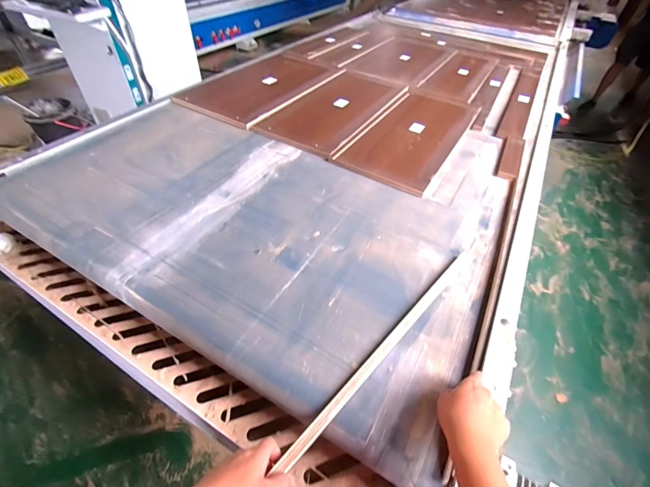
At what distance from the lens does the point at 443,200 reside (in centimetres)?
95.0

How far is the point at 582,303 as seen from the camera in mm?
2004

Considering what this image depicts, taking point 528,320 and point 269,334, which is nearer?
point 269,334

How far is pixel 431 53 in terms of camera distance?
1884mm

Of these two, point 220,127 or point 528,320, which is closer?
point 220,127

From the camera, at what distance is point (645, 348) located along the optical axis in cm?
184.4

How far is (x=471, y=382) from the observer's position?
491 mm

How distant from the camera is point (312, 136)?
113.8 cm

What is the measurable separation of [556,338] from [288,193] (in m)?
1.75

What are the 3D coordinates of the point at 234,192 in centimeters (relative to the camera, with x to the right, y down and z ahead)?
(-25.9, -14.6, 92.7)

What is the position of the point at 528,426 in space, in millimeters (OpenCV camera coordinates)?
(918, 824, 1472)

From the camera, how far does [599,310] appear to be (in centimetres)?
198.6

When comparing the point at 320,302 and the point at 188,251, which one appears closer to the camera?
the point at 320,302

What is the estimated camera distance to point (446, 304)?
2.295ft

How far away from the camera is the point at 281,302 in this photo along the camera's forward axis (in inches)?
26.72

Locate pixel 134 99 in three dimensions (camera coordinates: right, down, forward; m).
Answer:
(-1.369, -1.037, 2.339)

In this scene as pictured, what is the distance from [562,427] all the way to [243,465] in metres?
1.67

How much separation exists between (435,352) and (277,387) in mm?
299

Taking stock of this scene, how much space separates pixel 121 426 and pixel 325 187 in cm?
129.7

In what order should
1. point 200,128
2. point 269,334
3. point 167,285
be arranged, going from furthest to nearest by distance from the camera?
point 200,128 > point 167,285 > point 269,334

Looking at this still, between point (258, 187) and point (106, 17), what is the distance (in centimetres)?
191.7

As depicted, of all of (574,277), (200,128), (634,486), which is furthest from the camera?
(574,277)

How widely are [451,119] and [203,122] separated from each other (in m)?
0.94
